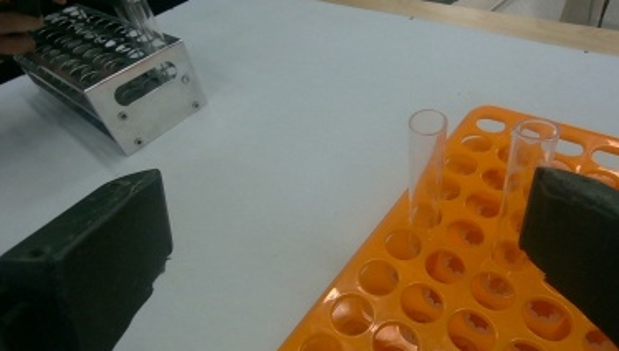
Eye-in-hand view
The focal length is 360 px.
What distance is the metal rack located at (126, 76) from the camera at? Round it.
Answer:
13 inches
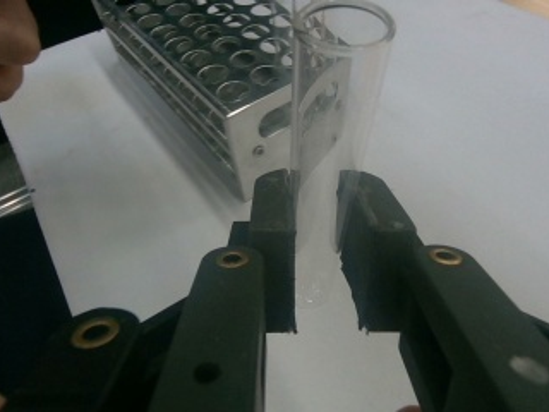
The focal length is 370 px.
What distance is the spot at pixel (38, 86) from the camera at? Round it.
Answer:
14 inches
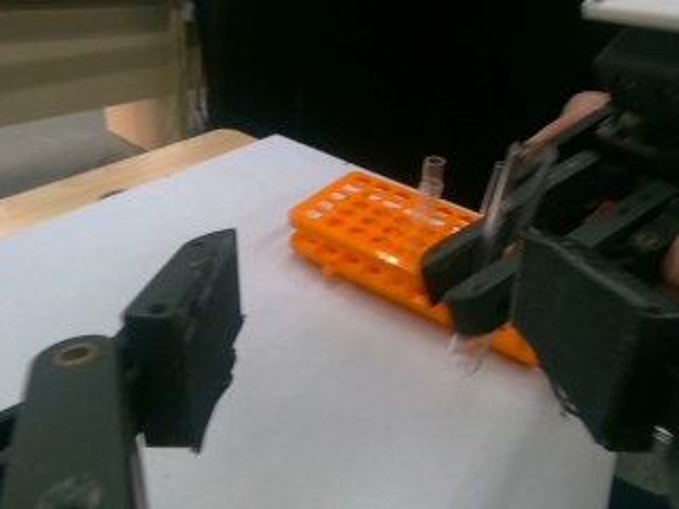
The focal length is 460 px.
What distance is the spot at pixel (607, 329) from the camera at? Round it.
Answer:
3 inches
